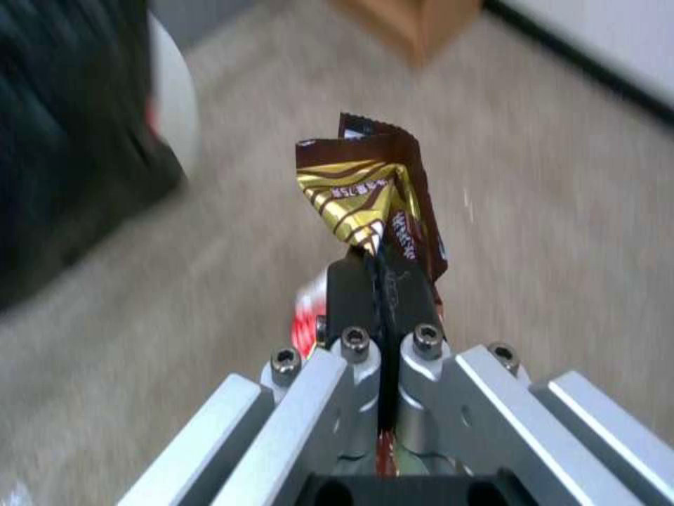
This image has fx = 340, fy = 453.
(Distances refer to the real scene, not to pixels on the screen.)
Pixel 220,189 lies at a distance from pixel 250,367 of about 11.8 inches.
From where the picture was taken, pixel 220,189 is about 27.8 inches away.
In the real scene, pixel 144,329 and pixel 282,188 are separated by 12.6 inches, point to point.
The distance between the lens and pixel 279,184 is 28.3 inches.
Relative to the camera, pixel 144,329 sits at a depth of 22.5 inches.
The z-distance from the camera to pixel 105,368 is 21.3 inches.
